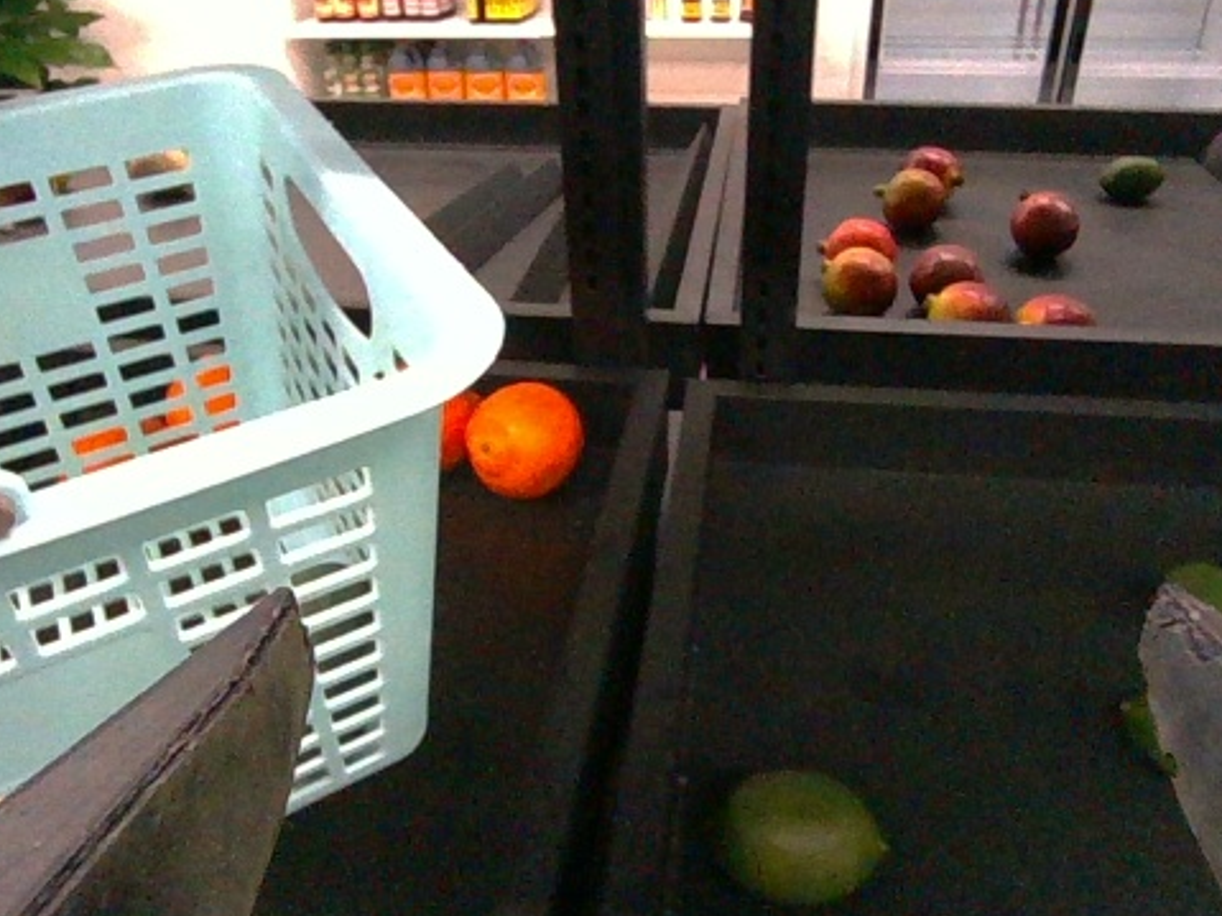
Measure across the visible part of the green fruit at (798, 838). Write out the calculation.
True span ≈ 8.2 cm
Opposite edges: (723, 838), (883, 838)
Apparent span = 883 - 723 = 160 px
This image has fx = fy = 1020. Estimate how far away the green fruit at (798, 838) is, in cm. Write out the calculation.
Distance = focal length × true span / apparent span = 1020 × 8.2 / 160 = 52.3 cm
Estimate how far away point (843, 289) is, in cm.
104.5
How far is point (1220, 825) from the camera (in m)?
0.088
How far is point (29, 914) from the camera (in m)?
0.063
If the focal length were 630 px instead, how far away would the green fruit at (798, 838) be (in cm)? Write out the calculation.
Distance = focal length × true span / apparent span = 630 × 8.2 / 160 = 32.3 cm
